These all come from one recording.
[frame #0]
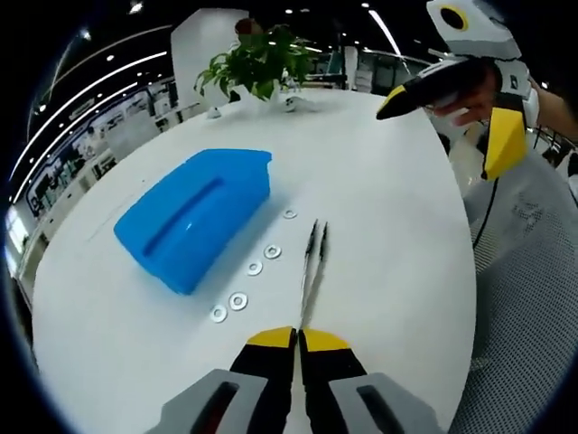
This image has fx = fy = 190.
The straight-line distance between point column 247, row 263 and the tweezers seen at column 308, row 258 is 5.5cm.
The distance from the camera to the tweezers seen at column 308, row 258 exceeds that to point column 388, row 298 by 3.1cm.
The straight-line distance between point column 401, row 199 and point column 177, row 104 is 335.9cm.
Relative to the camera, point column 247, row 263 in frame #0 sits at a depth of 16.7cm.
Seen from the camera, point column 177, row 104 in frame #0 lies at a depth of 200.9cm.
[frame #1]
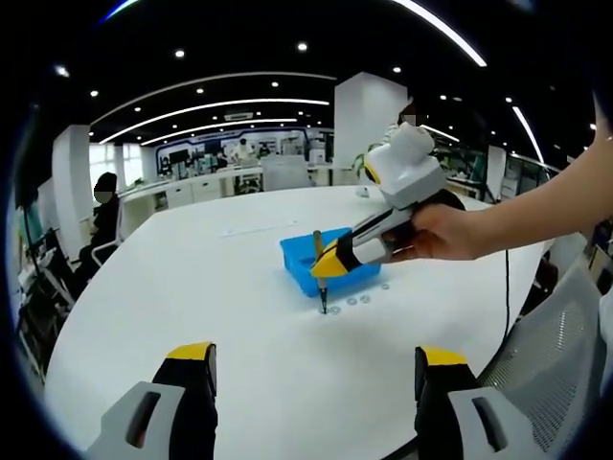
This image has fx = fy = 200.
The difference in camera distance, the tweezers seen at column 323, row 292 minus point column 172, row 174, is -355.1cm.
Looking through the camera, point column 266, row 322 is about 26.4cm away.
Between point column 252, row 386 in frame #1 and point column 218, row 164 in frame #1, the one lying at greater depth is point column 218, row 164 in frame #1.
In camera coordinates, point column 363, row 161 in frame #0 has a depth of 28.5cm.
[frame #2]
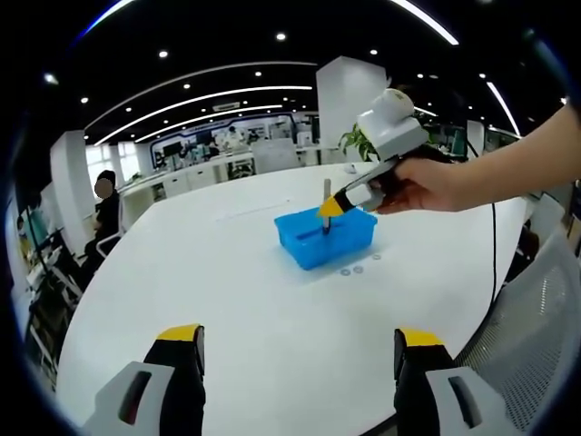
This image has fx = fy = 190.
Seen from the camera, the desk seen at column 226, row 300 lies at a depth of 26.5cm.
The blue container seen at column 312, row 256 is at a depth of 30.0cm.
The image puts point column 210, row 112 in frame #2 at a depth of 388.3cm.
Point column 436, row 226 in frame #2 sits 40.3cm from the camera.
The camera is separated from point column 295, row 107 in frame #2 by 431.9cm.
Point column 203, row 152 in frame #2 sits 417.3cm from the camera.
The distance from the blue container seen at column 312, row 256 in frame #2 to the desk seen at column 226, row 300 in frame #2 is 15.2cm.
